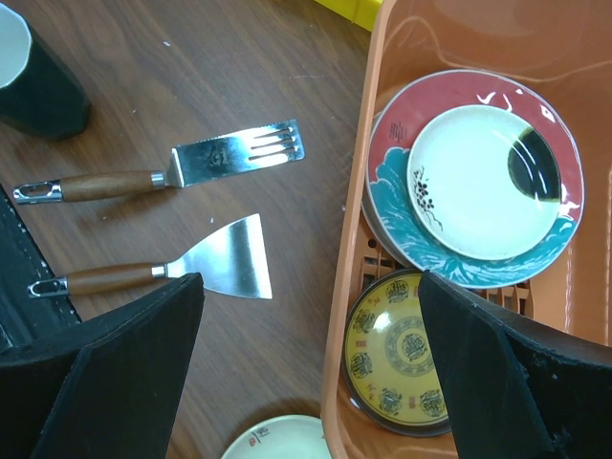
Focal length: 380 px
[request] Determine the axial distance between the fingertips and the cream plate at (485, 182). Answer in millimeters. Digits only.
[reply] 191
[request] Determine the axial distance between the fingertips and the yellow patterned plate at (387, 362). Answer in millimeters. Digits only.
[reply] 50
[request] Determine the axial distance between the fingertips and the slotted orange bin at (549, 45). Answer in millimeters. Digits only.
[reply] 257
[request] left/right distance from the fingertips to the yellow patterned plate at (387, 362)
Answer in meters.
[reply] right: 0.070
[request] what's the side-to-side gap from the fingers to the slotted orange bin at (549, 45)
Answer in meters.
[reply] right: 0.209
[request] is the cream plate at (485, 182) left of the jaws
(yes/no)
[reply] No
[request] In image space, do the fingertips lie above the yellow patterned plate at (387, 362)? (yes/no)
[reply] Yes
